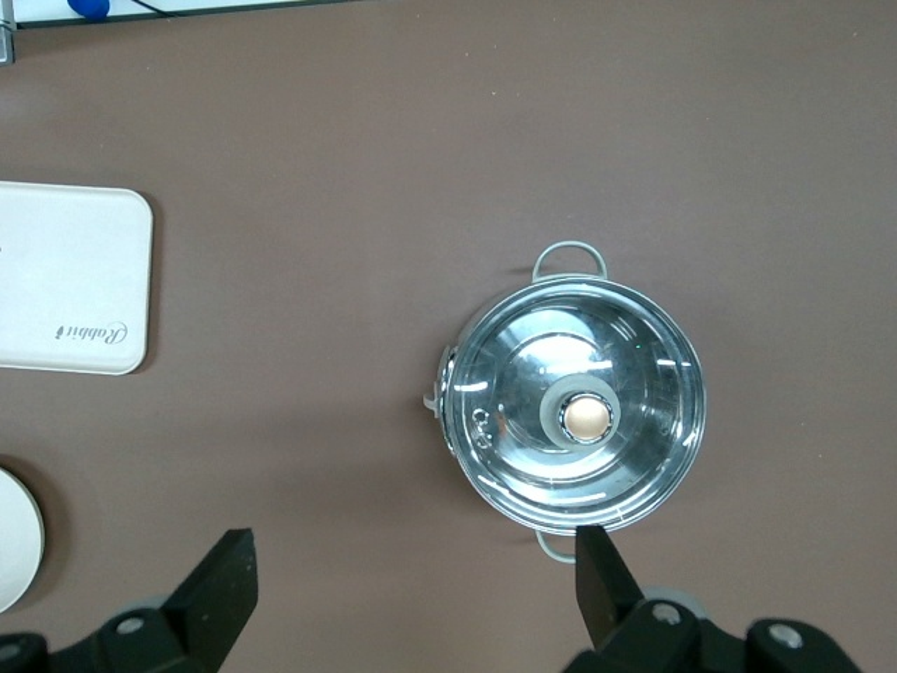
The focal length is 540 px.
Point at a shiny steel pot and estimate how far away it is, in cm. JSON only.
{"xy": [568, 403], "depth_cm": 46.1}
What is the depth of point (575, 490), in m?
0.57
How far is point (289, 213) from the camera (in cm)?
64.1
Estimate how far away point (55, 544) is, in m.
0.66
